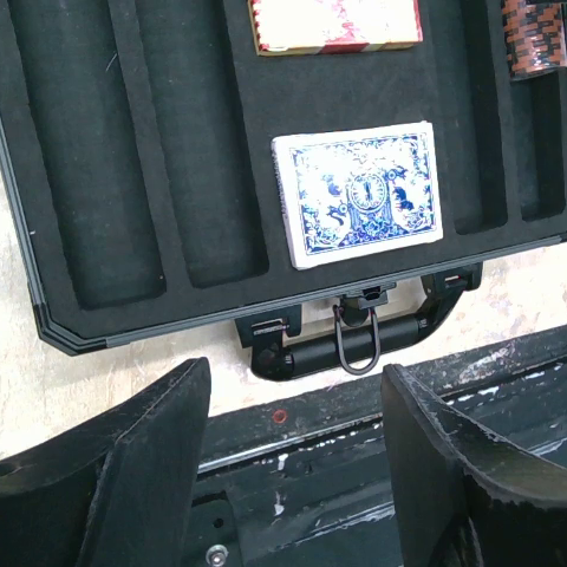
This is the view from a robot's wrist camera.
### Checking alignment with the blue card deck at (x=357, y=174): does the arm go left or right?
right

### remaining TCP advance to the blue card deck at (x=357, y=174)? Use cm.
about 14.3 cm

